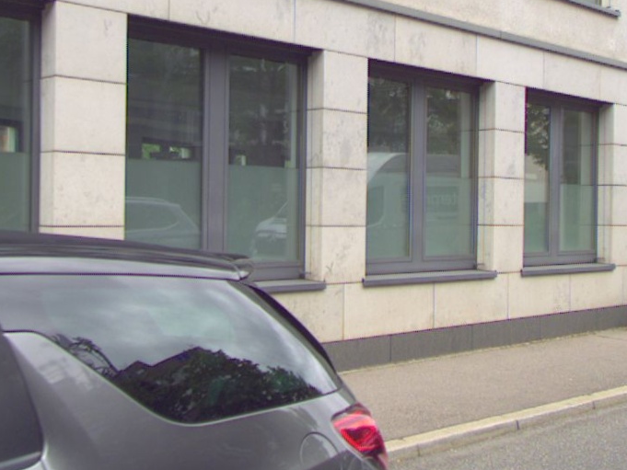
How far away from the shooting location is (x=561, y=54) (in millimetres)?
10876

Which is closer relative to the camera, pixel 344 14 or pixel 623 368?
pixel 344 14

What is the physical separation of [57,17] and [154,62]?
4035 mm

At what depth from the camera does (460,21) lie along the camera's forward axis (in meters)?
9.41

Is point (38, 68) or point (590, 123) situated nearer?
point (38, 68)

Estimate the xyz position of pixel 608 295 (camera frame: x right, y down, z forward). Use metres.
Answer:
(3.62, 0.72, 11.85)

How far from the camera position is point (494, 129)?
1006 centimetres

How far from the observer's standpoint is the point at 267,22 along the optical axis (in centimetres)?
750

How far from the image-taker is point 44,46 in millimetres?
6154

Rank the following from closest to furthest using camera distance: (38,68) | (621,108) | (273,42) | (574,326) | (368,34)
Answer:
(38,68), (273,42), (368,34), (574,326), (621,108)

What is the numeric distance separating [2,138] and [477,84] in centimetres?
564

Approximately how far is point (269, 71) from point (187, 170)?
3.83 meters

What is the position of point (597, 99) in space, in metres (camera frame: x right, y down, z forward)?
(3.56, -1.66, 11.98)

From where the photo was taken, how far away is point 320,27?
799 centimetres

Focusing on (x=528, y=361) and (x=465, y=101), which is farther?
(x=465, y=101)

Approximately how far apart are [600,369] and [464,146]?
2787mm

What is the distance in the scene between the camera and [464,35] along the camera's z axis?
951cm

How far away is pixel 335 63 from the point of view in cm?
813

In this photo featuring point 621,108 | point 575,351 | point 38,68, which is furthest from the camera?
point 621,108

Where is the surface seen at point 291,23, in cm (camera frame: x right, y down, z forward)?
(-20, -173, 772)

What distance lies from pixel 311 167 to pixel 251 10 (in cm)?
149

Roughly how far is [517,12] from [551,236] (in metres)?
2.65

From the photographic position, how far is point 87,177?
6.31m
